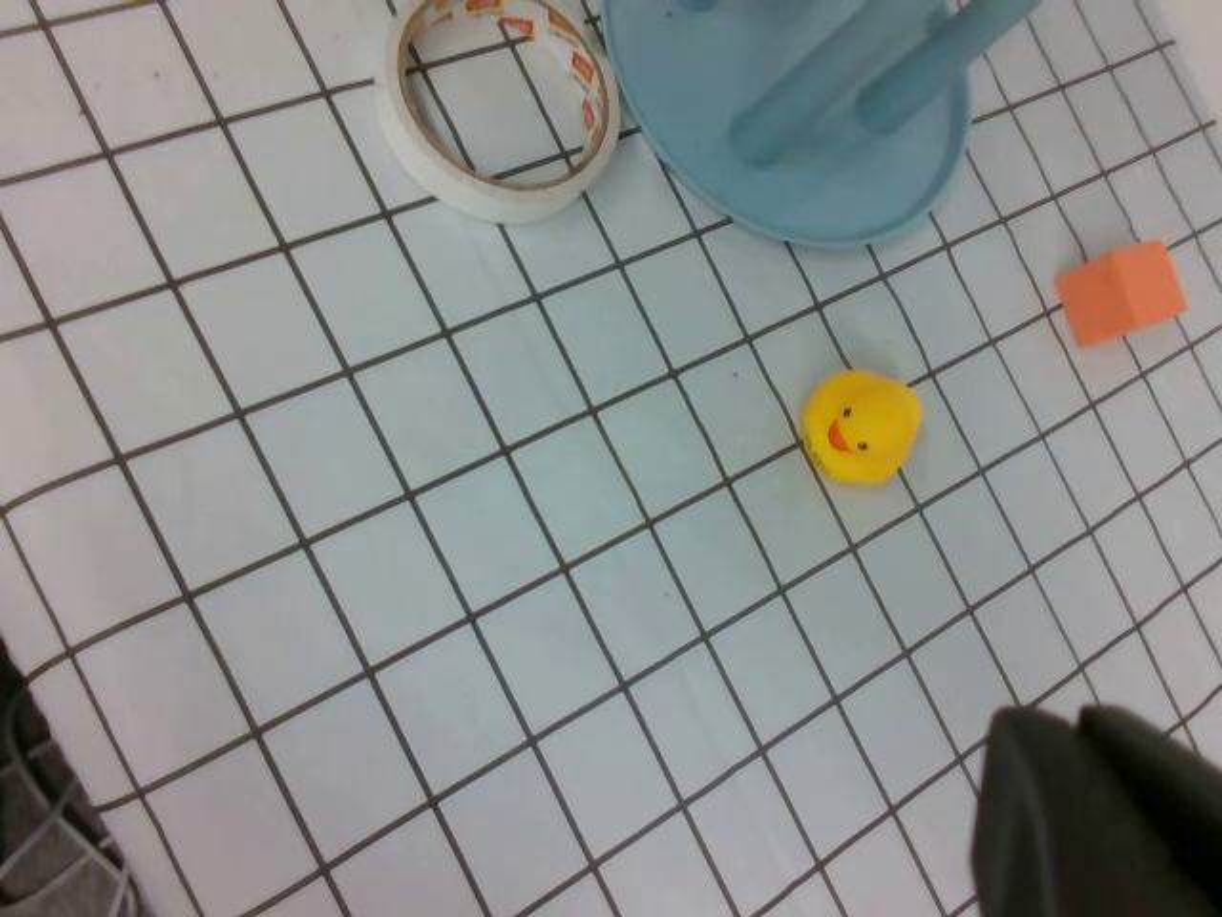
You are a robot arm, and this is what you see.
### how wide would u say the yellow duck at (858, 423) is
47 mm

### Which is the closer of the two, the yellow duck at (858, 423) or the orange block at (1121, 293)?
the yellow duck

